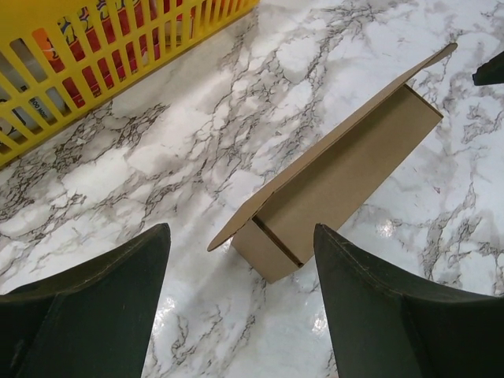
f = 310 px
Check the distance from my fingertips to the basket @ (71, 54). In mm, please.
Answer:
197 mm
From the wrist camera view, is the brown cardboard paper box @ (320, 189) on the gripper's left side? True or false?
Answer:
false
How far into the scene is the brown cardboard paper box, counting from the camera? In mm, please.
Answer:
207 mm
